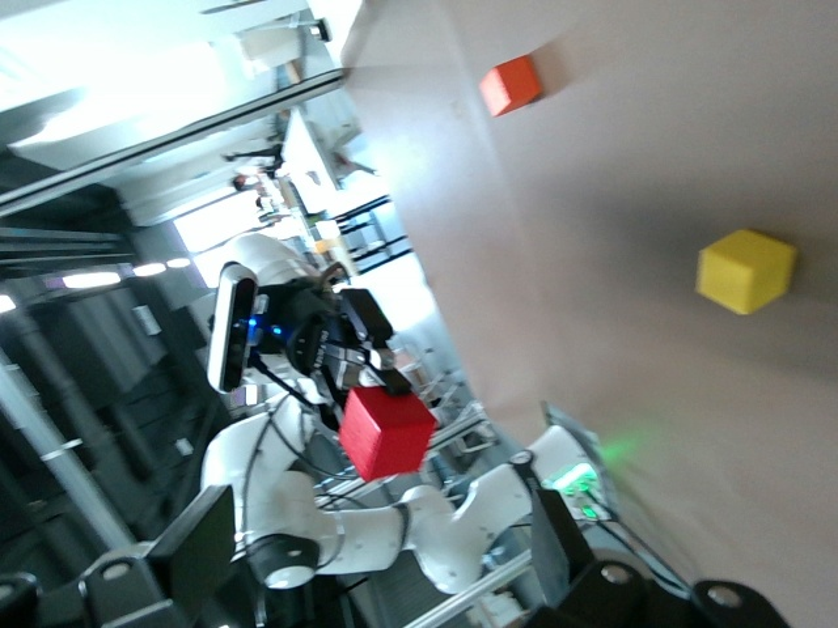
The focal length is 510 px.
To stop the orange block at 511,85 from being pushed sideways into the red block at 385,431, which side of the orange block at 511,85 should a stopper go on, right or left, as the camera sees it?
left

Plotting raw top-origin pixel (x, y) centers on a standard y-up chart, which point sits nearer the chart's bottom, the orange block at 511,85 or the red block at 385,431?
the orange block

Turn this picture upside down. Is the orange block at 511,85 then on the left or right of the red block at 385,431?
left

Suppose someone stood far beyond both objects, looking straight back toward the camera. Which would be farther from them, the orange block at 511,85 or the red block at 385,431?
the red block

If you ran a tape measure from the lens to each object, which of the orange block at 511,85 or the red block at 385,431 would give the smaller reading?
the red block

